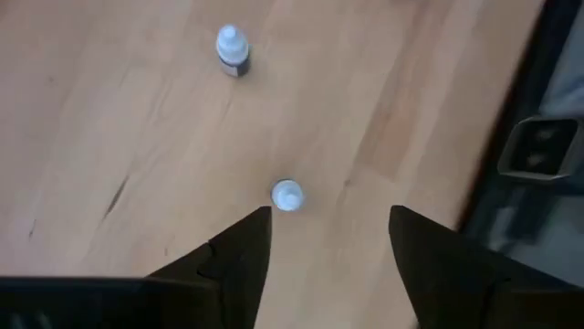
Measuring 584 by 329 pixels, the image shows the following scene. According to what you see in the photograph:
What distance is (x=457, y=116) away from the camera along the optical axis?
23.1 cm

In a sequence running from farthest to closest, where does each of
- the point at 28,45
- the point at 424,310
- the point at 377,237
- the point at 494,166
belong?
the point at 494,166, the point at 28,45, the point at 377,237, the point at 424,310

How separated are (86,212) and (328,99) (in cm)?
17.4

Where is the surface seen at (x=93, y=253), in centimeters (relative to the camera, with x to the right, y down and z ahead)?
(-12.6, 5.3, 18.3)

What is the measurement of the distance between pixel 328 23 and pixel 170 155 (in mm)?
142

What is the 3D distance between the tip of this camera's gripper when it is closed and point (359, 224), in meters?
0.115

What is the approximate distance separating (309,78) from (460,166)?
5.41 inches

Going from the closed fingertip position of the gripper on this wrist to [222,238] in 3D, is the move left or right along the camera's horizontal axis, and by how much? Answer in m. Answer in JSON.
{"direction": "left", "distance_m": 0.029}

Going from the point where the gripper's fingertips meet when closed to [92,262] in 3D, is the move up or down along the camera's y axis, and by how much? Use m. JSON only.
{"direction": "down", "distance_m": 0.040}

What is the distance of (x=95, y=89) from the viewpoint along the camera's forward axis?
7.14 inches

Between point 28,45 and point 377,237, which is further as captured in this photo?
point 28,45

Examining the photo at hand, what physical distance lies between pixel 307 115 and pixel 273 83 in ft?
0.104

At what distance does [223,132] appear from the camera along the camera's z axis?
7.73 inches

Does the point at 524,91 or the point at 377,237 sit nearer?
the point at 377,237

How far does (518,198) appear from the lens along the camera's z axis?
0.204m

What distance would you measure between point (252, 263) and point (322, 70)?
166mm

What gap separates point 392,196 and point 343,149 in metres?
0.052

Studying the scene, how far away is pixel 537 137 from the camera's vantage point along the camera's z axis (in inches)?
8.00

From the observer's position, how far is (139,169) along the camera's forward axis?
0.613ft

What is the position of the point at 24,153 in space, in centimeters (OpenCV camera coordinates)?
(-16.2, -0.9, 17.5)

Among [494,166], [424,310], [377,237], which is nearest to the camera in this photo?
[424,310]

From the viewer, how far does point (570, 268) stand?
0.184 m

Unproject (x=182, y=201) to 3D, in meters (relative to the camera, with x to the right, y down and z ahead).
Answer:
(-0.073, 0.022, 0.192)

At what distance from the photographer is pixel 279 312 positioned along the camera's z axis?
0.674ft

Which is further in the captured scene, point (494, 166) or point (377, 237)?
point (494, 166)

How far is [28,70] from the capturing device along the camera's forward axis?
17.5cm

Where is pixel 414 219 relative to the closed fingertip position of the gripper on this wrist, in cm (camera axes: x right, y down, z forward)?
(2.6, -0.4, -2.2)
